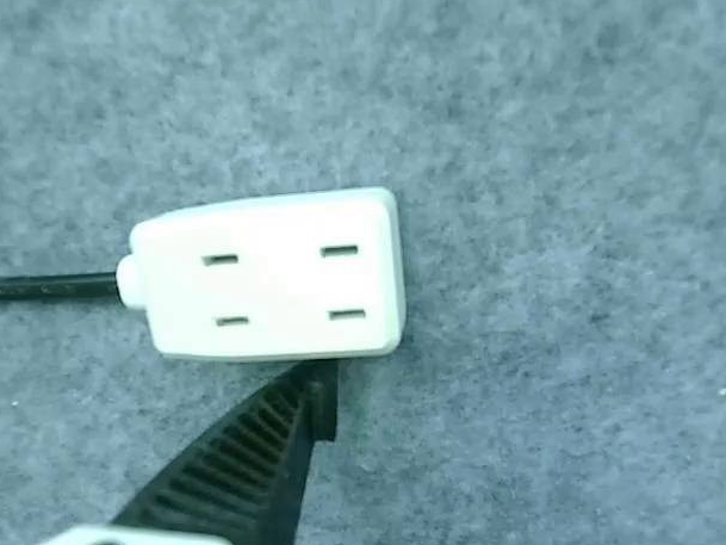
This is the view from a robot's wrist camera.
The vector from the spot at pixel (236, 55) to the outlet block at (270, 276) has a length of 44 millimeters.
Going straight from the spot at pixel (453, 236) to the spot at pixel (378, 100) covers 31 millimeters.
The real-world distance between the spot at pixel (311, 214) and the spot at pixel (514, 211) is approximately 44 millimeters.
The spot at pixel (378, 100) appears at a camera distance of 106 millimeters.
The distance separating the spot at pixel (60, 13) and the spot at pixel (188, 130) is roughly 32 millimeters.
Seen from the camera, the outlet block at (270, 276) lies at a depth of 96 millimeters.
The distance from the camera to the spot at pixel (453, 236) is 112 millimeters.
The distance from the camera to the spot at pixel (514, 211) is 110 millimeters.
